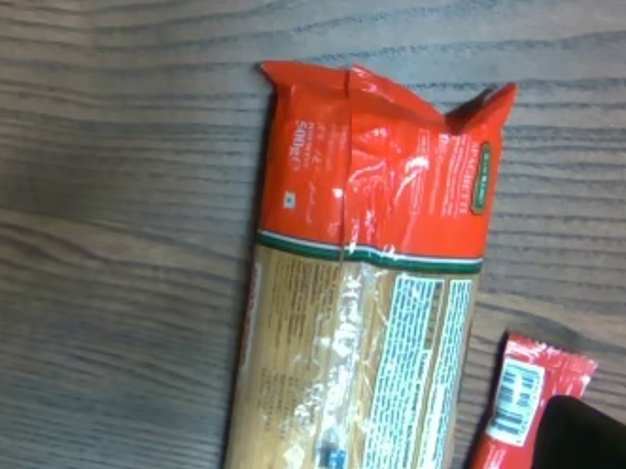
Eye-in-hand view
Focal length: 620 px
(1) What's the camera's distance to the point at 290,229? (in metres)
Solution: About 0.220 metres.
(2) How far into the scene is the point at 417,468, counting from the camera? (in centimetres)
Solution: The depth is 23.6 centimetres.
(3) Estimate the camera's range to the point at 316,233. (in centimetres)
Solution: Roughly 21.7 centimetres from the viewpoint.
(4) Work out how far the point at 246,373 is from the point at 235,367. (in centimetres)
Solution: It's about 1.9 centimetres.
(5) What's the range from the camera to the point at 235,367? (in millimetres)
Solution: That's 253 millimetres.
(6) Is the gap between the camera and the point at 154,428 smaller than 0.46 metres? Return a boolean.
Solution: true
